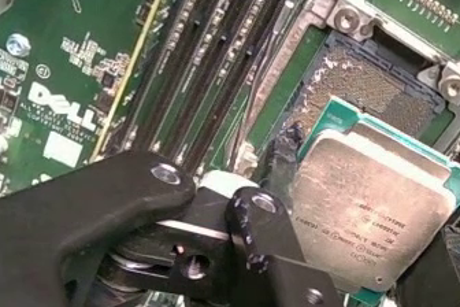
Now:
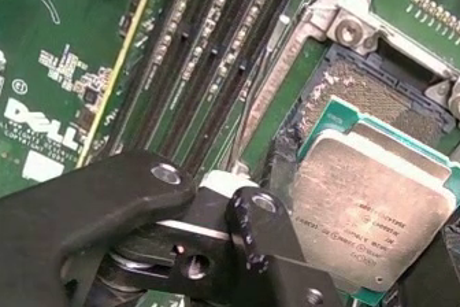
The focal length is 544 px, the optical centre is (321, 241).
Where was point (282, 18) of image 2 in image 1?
[287, 3]
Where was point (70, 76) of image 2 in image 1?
[90, 61]
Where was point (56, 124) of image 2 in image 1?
[76, 106]
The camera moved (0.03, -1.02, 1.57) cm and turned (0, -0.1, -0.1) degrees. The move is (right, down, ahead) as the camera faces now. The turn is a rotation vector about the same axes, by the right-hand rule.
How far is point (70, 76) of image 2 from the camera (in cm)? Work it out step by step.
In image 1: (90, 61)
Lens distortion: small
With the camera's turn undone = (90, 61) rotated by (0, 0.1, 0.1) degrees = (91, 61)
Parallax in x = 91 − 70 = 21 px
Pixels from centre = 91 − 321 = -230 px
Depth = (focal length × move right − pixels from centre × move ahead) ÷ parallax = (544 × 0.03 − (-230) × 1.57) ÷ 21 = (16.32 − (-361.1)) ÷ 21 = 377.42 ÷ 21 = 18.0 cm
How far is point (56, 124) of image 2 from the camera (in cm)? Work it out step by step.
In image 1: (76, 106)
Lens distortion: small
With the camera's turn undone = (76, 106) rotated by (0, 0.1, 0.1) degrees = (77, 106)
Parallax in x = 77 − 56 = 21 px
Pixels from centre = 77 − 321 = -244 px
Depth = (focal length × move right − pixels from centre × move ahead) ÷ parallax = (544 × 0.03 − (-244) × 1.57) ÷ 21 = (16.32 − (-383.08)) ÷ 21 = 399.4 ÷ 21 = 19.0 cm
